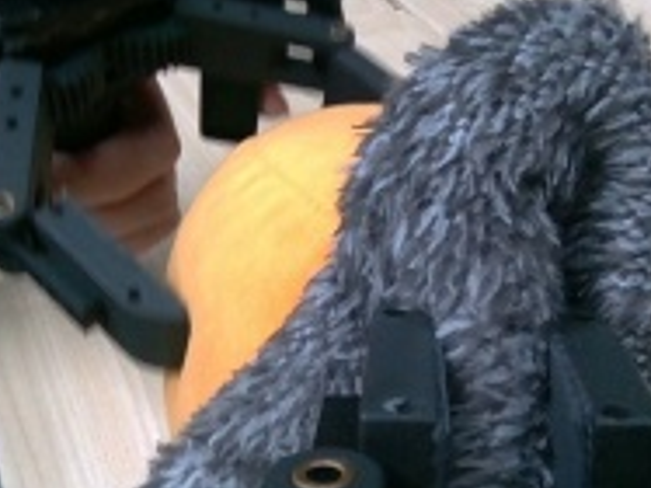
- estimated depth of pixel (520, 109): 9.1 centimetres.
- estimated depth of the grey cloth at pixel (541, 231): 9.0 centimetres.
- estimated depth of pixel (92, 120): 22.1 centimetres.
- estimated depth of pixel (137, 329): 15.8 centimetres.
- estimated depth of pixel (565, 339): 8.3 centimetres.
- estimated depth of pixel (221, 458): 9.3 centimetres.
